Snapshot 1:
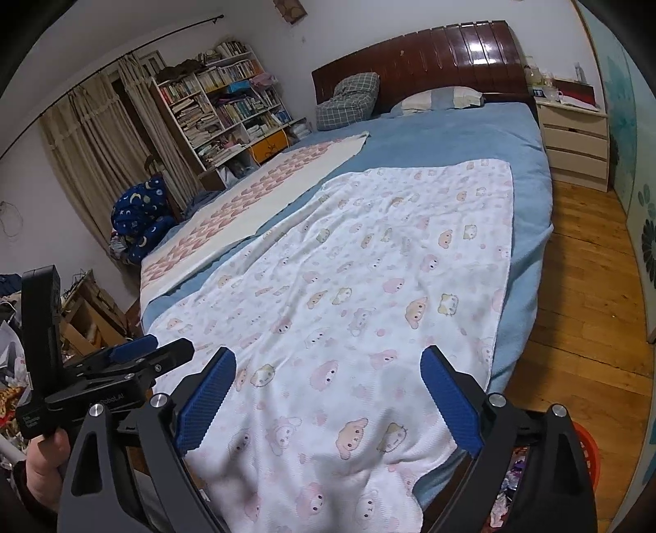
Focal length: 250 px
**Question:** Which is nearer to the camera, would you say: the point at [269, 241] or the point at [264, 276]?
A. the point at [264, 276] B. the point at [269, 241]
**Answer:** A

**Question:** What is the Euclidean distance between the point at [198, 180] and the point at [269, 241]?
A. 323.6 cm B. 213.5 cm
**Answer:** B

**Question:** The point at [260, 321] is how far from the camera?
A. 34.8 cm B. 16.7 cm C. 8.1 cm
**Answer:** A

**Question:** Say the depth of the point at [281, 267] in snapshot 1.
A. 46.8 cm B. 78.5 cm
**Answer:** A

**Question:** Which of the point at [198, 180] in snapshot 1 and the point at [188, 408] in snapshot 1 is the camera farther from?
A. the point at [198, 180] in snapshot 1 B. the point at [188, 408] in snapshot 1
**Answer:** A

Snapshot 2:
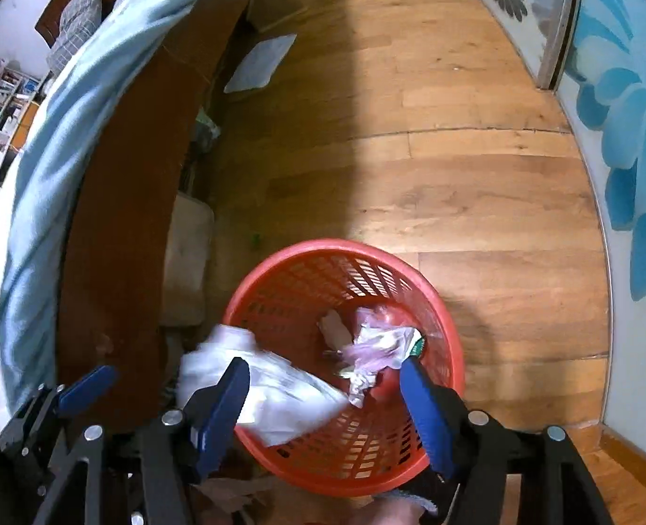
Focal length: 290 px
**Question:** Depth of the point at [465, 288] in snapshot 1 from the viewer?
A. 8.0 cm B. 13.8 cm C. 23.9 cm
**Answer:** C

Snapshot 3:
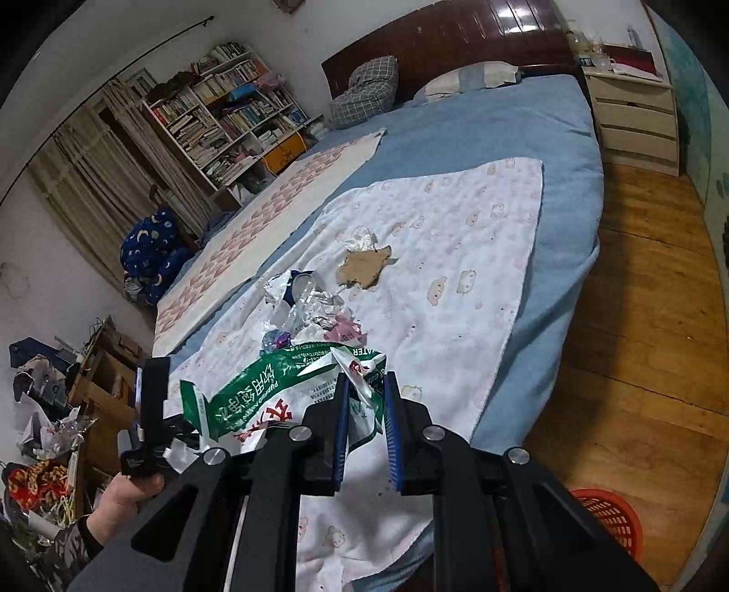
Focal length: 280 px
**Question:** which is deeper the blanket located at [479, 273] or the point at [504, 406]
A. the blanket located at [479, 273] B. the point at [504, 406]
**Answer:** A

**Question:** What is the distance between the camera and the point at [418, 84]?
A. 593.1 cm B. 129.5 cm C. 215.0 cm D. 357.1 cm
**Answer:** B

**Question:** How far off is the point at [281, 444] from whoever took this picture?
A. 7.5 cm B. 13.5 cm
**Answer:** A

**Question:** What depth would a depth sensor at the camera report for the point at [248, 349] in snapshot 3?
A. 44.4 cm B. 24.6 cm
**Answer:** A

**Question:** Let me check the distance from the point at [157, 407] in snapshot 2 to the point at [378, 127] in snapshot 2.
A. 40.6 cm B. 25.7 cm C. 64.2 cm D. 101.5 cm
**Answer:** C

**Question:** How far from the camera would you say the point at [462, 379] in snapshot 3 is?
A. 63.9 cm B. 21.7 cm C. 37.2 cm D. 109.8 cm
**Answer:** B

